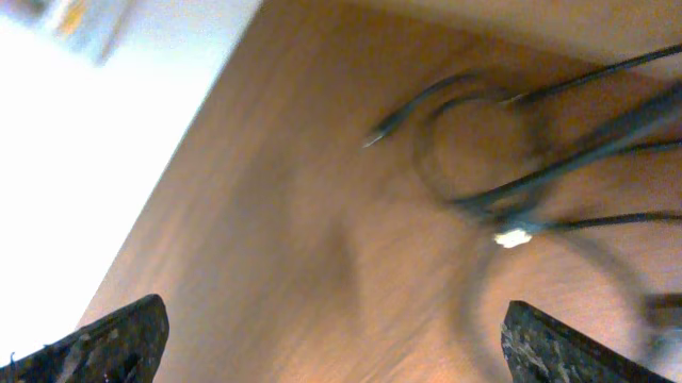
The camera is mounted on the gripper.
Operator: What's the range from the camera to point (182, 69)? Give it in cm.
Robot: 46.1 cm
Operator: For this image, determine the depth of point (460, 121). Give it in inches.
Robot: 12.1 in
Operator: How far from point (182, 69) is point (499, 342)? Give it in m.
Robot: 0.475 m
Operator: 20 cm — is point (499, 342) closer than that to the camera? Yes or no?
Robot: no
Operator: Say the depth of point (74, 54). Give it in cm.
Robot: 37.3 cm
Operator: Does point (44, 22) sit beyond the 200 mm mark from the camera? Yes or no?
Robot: yes
